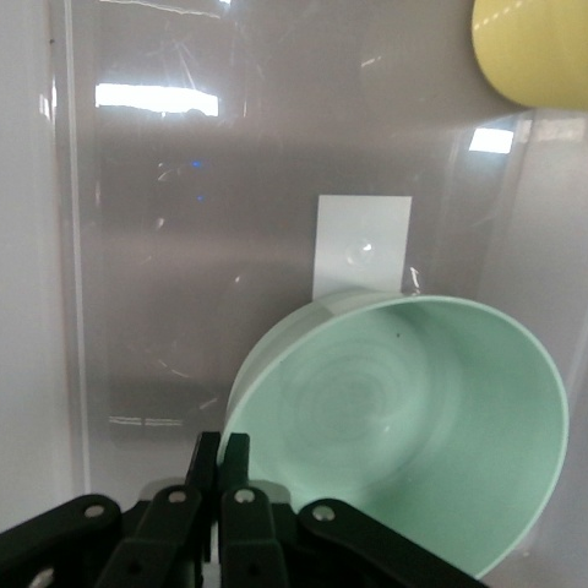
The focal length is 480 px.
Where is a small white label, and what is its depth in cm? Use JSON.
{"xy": [361, 229], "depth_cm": 17.7}
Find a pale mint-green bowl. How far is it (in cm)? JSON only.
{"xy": [415, 409], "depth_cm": 19.7}
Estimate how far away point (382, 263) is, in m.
0.182
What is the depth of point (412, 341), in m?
0.186
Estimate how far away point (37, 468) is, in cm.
19.0
